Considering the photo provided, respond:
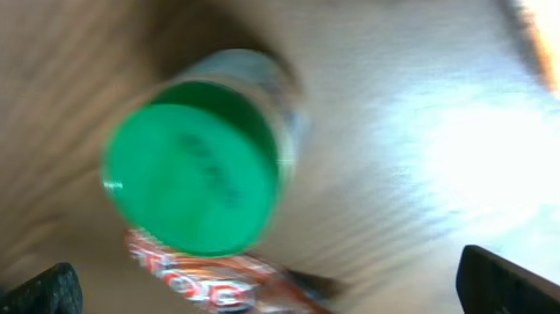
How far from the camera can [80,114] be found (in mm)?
232

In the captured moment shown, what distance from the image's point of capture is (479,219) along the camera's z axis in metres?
0.210

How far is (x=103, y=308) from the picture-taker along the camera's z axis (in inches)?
12.67

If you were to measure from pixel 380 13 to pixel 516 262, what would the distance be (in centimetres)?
15.8

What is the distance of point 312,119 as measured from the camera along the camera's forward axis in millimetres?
203

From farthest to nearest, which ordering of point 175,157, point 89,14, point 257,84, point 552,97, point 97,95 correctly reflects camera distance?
1. point 97,95
2. point 89,14
3. point 552,97
4. point 257,84
5. point 175,157

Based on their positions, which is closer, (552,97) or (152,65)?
(552,97)

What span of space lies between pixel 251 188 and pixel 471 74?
12.0cm

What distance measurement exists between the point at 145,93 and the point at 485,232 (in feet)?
0.680

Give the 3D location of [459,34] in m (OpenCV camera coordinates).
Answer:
(0.080, -0.055, 0.171)

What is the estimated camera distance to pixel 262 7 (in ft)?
0.594

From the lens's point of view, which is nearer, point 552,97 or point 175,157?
point 175,157

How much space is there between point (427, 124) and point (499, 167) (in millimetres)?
43

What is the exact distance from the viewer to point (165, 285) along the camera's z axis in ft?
0.955

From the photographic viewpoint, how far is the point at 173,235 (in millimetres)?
144

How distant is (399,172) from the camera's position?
0.207m

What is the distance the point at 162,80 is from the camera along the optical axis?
0.210m

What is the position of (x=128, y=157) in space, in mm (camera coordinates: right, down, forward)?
(-54, 0, 131)

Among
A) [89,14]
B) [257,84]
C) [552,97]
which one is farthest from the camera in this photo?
[89,14]

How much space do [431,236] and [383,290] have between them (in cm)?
5.2

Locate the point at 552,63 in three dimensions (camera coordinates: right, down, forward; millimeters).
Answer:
(102, -35, 146)

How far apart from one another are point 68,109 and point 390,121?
19.5 centimetres

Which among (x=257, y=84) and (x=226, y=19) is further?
(x=226, y=19)
